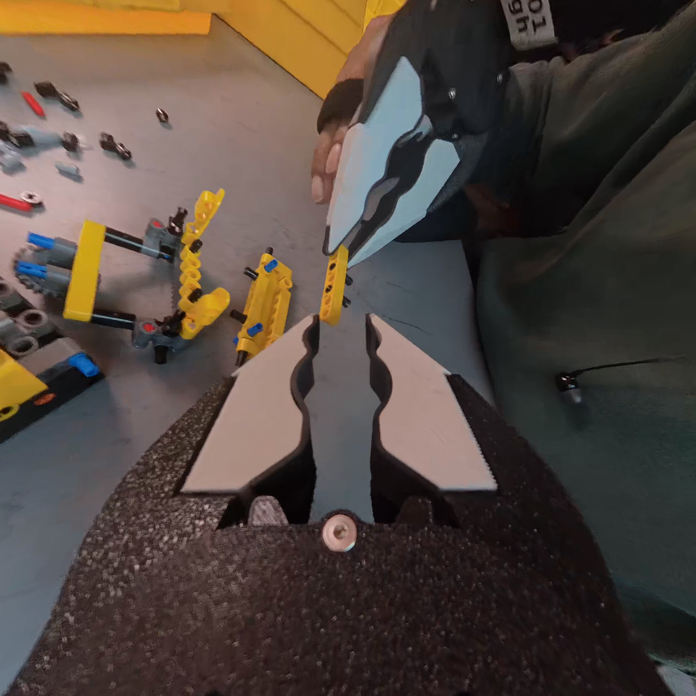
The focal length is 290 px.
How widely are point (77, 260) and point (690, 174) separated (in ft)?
1.15

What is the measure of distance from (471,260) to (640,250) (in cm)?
16.1

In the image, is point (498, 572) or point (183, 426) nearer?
point (498, 572)

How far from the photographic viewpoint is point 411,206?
0.578ft

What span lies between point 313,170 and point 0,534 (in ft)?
0.74

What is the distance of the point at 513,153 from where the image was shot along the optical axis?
0.34 metres

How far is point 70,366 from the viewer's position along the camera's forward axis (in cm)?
11.2

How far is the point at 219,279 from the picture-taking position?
0.609 feet

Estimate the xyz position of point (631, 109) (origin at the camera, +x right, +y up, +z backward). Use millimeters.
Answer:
(251, 211, -258)

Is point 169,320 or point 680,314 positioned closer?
point 169,320

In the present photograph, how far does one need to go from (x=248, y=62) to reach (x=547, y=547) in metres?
0.46

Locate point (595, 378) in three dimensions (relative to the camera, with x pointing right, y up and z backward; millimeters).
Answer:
(154, -19, -182)

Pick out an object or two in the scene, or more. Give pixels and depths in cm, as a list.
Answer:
- yellow block (265, 305): 18.2 cm
- beam (333, 290): 15.4 cm

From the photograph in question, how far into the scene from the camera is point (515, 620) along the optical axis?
42 mm

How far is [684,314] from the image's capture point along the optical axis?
0.514 feet

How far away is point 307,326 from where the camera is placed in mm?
121

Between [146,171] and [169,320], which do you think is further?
[146,171]

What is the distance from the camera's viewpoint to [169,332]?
0.14 m
